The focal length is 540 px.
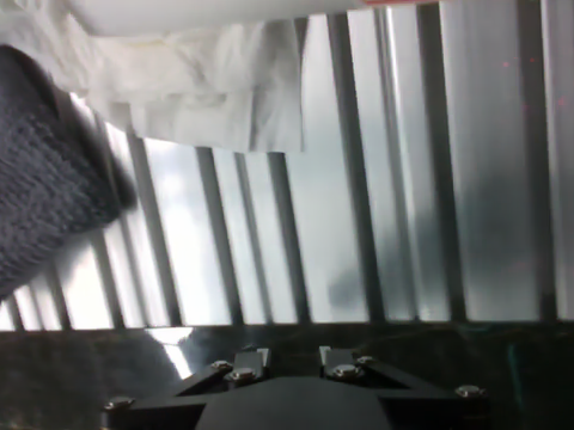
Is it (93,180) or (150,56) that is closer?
(150,56)

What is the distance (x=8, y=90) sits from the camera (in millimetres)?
287

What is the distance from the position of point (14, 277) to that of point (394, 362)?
0.675 ft

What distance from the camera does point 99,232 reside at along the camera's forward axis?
319 mm

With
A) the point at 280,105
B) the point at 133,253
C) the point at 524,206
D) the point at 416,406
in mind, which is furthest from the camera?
the point at 133,253

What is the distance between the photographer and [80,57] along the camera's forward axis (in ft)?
0.894

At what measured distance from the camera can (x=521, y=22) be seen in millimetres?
219

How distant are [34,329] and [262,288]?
0.167m

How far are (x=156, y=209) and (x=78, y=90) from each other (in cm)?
7.3

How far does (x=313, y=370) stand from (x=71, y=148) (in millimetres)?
176

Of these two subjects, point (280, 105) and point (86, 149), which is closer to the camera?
point (280, 105)

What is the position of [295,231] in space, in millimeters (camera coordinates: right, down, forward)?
(5, 8, 277)

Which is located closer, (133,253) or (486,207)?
(486,207)

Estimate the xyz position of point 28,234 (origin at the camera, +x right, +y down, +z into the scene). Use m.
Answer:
(-0.135, 0.010, 0.288)

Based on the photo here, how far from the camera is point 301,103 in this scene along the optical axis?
0.848 feet

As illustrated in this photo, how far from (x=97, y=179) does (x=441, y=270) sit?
18.5 cm

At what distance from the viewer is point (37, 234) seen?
28.7cm

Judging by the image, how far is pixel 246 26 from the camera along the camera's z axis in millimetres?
237

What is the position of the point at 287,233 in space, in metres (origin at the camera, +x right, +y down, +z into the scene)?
(0.000, 0.010, 0.279)

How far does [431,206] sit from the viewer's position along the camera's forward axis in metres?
0.251

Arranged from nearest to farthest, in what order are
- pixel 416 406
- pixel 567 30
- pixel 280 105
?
pixel 416 406
pixel 567 30
pixel 280 105

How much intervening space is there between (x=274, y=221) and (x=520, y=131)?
12.4cm

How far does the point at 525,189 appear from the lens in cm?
23.5
